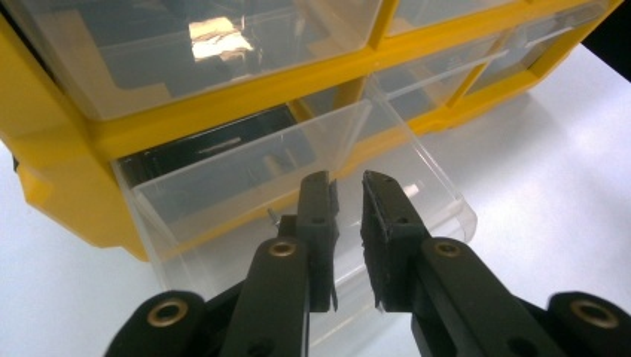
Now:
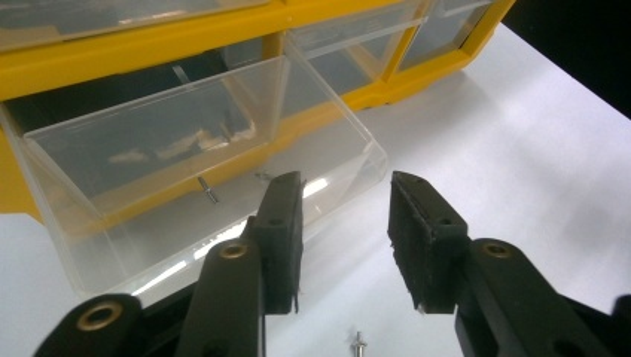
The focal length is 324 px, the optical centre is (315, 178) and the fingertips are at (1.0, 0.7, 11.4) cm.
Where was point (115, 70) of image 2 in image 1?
[214, 124]
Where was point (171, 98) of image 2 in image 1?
[255, 146]
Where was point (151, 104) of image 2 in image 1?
[239, 152]
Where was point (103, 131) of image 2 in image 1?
[195, 178]
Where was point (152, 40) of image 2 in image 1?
[253, 95]
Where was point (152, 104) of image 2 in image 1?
[238, 153]
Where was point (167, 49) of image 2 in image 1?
[263, 101]
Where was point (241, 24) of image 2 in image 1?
[333, 73]
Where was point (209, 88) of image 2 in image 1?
[289, 133]
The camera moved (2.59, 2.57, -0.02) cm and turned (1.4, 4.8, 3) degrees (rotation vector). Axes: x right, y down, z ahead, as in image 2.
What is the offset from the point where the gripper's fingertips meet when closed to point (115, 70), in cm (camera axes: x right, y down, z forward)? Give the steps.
Same point in image 1: (214, 124)
Lens distortion: small
Corrected for the turn = (214, 124) rotated by (-1.4, -4.8, -3) degrees = (181, 137)
Parallax in y = 137 − 70 = 67 px
Pixels from centre = 137 − 178 = -41 px
Depth = (focal length × move down − pixels from centre × move ahead) ÷ parallax = (324 × 2.57 − (-41) × (-0.02)) ÷ 67 = (832.68 − 0.82) ÷ 67 = 831.86 ÷ 67 = 12.4 cm
Right of the camera ≈ -7.8 cm
Down from the camera ≈ -4.2 cm
Offset = (right, down, depth) − fingertips = (-7.8, -4.2, 12.4) − (1.0, 0.7, 11.4) = (-8.8, -4.9, 1.0) cm
Would the fingertips close on that exact spot? no
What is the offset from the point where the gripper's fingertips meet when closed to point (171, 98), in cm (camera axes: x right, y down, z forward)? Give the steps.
Same point in image 1: (255, 146)
Lens distortion: small
Corrected for the turn = (255, 146) rotated by (-1.4, -4.8, -3) degrees = (225, 157)
Parallax in y = 157 − 98 = 59 px
Pixels from centre = 157 − 178 = -21 px
Depth = (focal length × move down − pixels from centre × move ahead) ÷ parallax = (324 × 2.57 − (-21) × (-0.02)) ÷ 59 = (832.68 − 0.42) ÷ 59 = 832.26 ÷ 59 = 14.1 cm
Right of the camera = (x − centre x) × depth ÷ focal length = (171 − 315) × 14.1 ÷ 324 = -6.3 cm
Down from the camera = (y − centre y) × depth ÷ focal length = (98 − 178) × 14.1 ÷ 324 = -3.5 cm
Offset = (right, down, depth) − fingertips = (-6.3, -3.5, 14.1) − (1.0, 0.7, 11.4) = (-7.3, -4.2, 2.7) cm
Would the fingertips close on that exact spot? no
